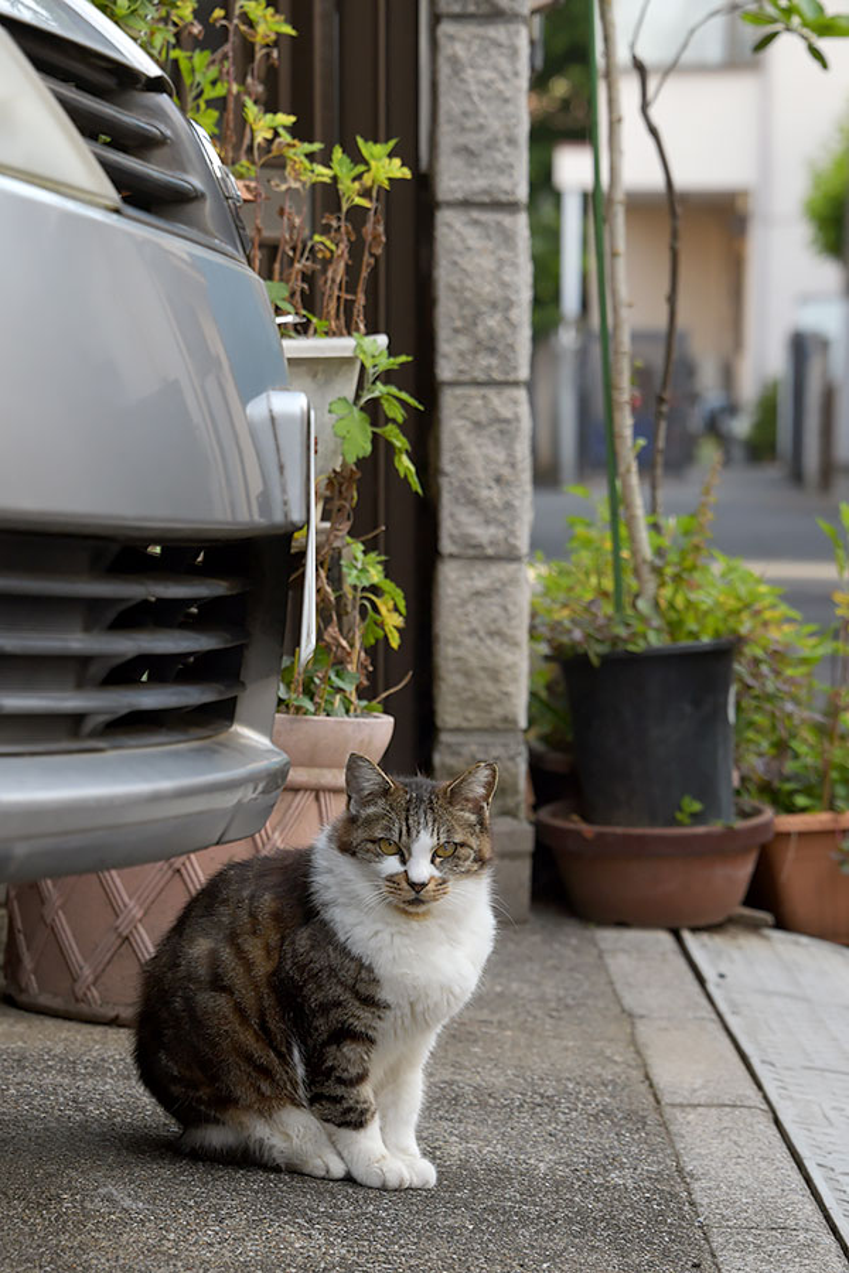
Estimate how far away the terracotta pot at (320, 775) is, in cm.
319.5
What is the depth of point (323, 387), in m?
3.234
